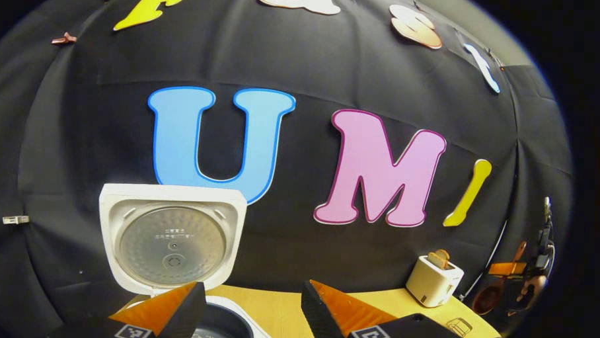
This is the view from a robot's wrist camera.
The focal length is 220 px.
Does the camera see the spot at pixel (264,276) from a shorter distance than the spot at pixel (297,97)?
A. Yes
B. No
B.
Which of these two is further from the camera: the spot at pixel (187,272), the spot at pixel (267,133)?
A. the spot at pixel (267,133)
B. the spot at pixel (187,272)
A.
What's the length of the vector from the spot at pixel (267,133) to the spot at pixel (264,276)?
A. 45cm
B. 74cm
A.
quick q: the spot at pixel (395,52) under 90cm from the cam?
A. No
B. Yes
B.
The spot at pixel (98,220) is how far from the camera?
A. 59cm
B. 40cm
C. 88cm
B.
From this vantage point, how far off is the spot at pixel (378,105)?
A. 96cm
B. 24cm
C. 48cm
D. 194cm
C.
How far would I have to move to get from the spot at pixel (297,97) to the spot at pixel (378,105) in a straight line?
A. 20cm
B. 11cm
A.
